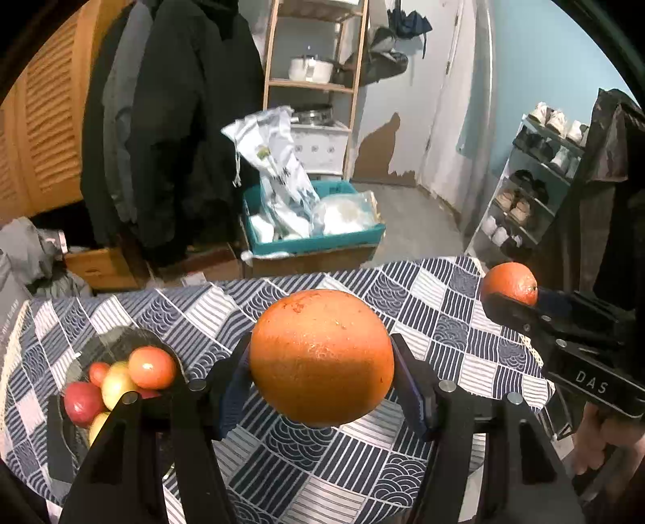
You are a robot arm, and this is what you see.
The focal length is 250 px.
**Question:** Where along the depth axis is the spot at pixel (354, 458), counting from the camera, in inches?
**Answer:** 9.5 in, roughly.

**Question:** whats closer to the camera the spot at pixel (396, 179) or the teal crate
**Answer:** Should be the teal crate.

**Question:** hey which is further back, the spot at pixel (400, 464) or the spot at pixel (215, 326)
**Answer:** That would be the spot at pixel (215, 326).

